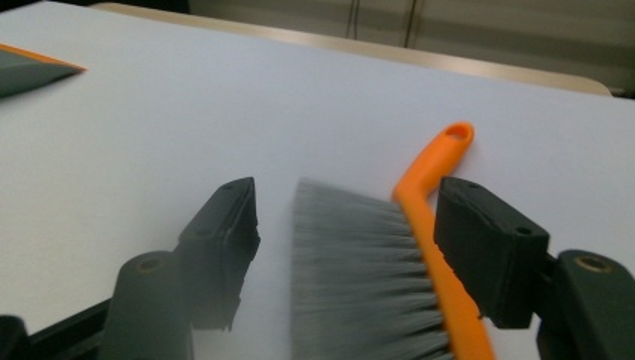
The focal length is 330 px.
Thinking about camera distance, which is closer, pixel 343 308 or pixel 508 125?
pixel 343 308

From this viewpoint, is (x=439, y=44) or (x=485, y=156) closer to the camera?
(x=485, y=156)

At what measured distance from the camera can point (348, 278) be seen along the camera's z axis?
0.16 m

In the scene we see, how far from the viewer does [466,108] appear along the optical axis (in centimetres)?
29.2

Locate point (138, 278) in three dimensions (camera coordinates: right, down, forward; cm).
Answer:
(-3.4, 1.9, 6.2)

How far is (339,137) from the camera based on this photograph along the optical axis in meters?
0.26

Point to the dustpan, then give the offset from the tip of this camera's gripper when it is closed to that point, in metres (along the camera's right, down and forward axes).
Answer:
(30, 71), offset (-0.272, -0.106, 0.185)

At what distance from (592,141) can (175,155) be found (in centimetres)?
32.3

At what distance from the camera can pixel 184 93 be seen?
30.3 cm

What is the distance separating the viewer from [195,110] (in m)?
0.28

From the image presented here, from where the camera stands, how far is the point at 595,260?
0.202 ft

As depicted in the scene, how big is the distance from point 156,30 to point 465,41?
1.26 metres

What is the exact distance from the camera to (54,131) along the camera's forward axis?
0.25 metres

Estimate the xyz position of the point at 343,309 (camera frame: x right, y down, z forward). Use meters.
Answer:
(0.012, 0.058, 0.144)

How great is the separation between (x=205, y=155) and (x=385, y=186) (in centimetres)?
12.9

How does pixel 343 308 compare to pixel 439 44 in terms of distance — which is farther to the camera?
pixel 439 44

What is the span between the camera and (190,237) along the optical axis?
70 mm

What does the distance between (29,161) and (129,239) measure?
0.386 feet
